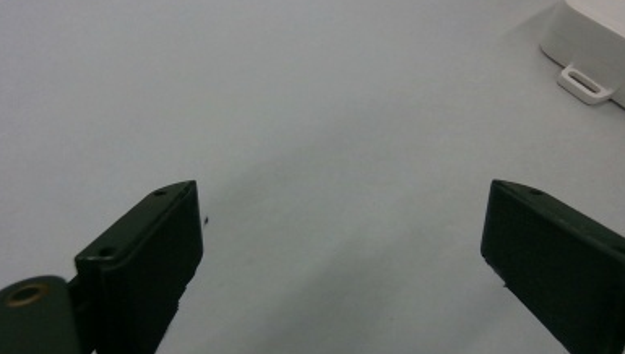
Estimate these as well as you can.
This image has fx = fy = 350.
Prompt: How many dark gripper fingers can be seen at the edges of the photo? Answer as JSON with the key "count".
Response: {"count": 2}

Prompt: The table at (310,93) or the spot at (117,65): which one is farther away from the camera? Tell me briefly.
Response: That would be the spot at (117,65).

Prompt: Roughly how far is the table at (310,93) from the spot at (117,65) in the actual scene in cm? Tell me briefly.
Response: Best guess: 12.9 cm.

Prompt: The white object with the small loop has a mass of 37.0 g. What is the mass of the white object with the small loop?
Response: The white object with the small loop has a mass of 37.0 g.

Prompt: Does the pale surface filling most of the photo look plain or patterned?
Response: The pale surface looks plain, with only soft shadows across it.

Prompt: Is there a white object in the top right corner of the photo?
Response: Yes, there is.

